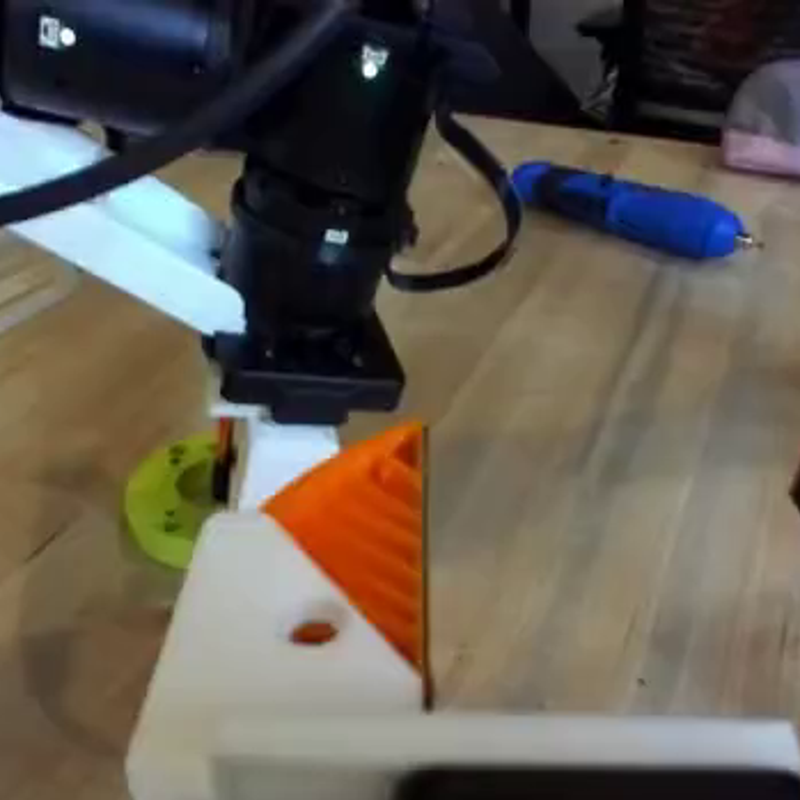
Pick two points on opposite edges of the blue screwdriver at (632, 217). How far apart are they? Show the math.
Physical span ≈ 4.3 cm
Endpoints: (628, 237), (641, 184)
Span in the image = √((641 − 628)² + (237 − 184)²) = 55 px
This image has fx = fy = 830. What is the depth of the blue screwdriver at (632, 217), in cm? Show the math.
Depth = focal length × physical span / span in the image = 830 × 4.3 / 55 = 64.9 cm
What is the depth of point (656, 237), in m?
0.660
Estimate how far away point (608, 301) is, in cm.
60.6
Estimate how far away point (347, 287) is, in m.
0.285
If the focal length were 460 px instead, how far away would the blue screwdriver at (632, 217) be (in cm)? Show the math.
Depth = focal length × physical span / span in the image = 460 × 4.3 / 55 = 36.0 cm
